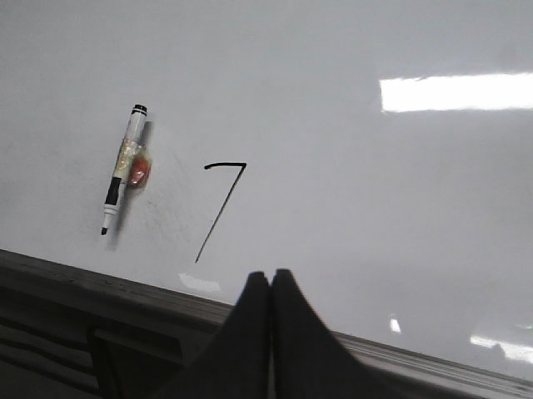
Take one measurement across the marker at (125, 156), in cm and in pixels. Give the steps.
Actual size ≈ 13.6 cm
Edge pixels: (102, 235), (141, 106)
Apparent size = sqrt((141 - 102)^2 + (235 - 106)^2) = 135 px
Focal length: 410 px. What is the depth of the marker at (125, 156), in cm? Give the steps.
Depth = focal length * actual size / apparent size = 410 * 13.6 / 135 = 41.3 cm
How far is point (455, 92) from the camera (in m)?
0.323
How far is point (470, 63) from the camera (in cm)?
32.5
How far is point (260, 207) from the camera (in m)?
0.364
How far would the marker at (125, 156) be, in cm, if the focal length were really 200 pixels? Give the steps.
Depth = focal length * actual size / apparent size = 200 * 13.6 / 135 = 20.1 cm
